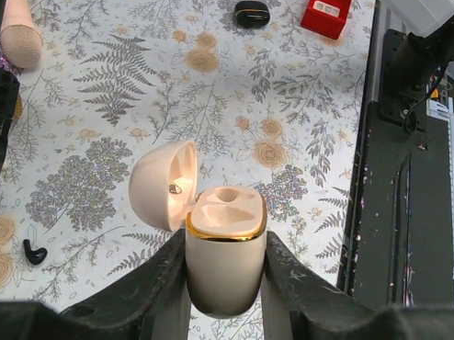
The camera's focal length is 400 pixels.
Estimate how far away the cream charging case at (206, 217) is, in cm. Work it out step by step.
Actual size ≈ 5.2 cm
Endpoints: (161, 146), (256, 295)
Size in the image = √((256 - 161)² + (295 - 146)²) = 177 px
Depth = focal length · actual size / size in the image = 400 · 5.2 / 177 = 11.8 cm
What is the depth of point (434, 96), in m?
0.599
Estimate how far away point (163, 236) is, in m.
0.419
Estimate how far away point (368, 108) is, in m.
0.564
